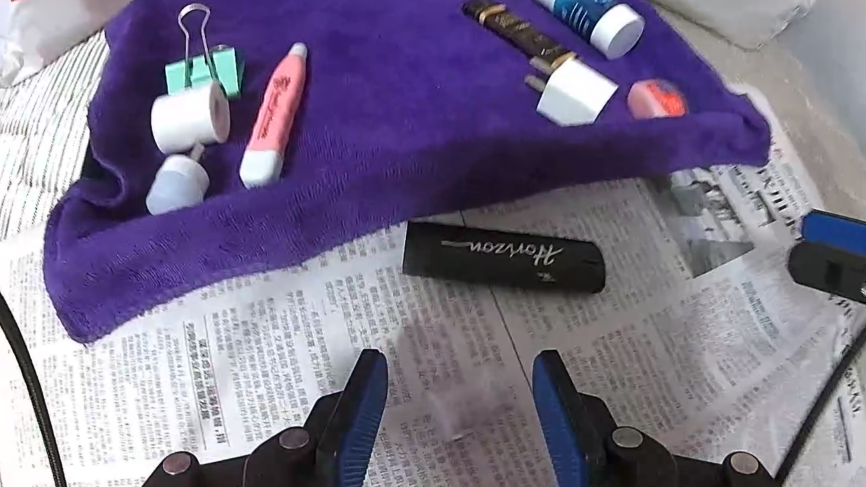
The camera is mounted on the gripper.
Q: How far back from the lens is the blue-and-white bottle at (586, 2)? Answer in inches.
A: 8 inches
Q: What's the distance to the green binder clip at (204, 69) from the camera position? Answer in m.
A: 0.16 meters
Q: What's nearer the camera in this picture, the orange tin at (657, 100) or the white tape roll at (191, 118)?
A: The white tape roll
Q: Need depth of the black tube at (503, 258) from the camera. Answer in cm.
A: 15 centimeters
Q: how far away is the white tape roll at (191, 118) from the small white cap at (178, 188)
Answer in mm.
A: 34 millimeters
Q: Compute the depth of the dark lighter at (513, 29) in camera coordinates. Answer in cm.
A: 21 centimeters
